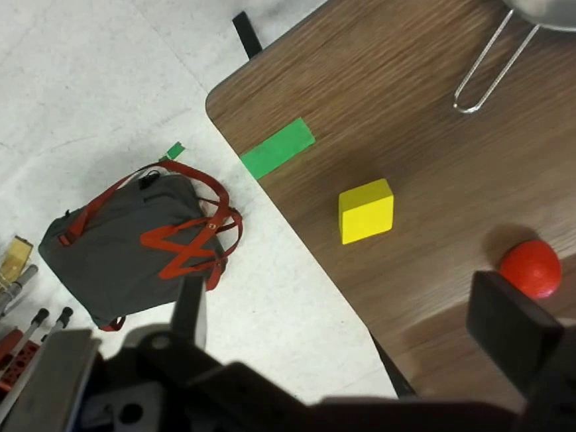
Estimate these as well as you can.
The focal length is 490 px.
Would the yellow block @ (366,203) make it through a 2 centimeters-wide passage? No
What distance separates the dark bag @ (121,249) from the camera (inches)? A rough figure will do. About 41 inches
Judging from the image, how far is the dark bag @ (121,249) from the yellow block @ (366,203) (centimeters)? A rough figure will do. About 77 centimeters
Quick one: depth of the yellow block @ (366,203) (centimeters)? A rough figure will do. About 37 centimeters
